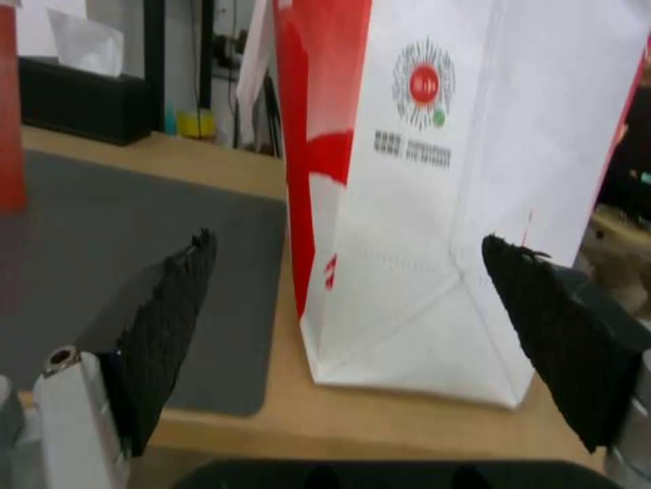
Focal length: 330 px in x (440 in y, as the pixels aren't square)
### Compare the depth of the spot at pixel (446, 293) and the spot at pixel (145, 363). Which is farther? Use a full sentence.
Depth comparison of the spot at pixel (446, 293) and the spot at pixel (145, 363): the farther is the spot at pixel (446, 293).

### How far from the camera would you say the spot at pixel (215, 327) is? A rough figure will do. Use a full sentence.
The camera depth at the spot at pixel (215, 327) is 319 millimeters.

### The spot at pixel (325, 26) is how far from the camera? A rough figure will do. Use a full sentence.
From where the picture was taken, the spot at pixel (325, 26) is about 246 millimeters away.

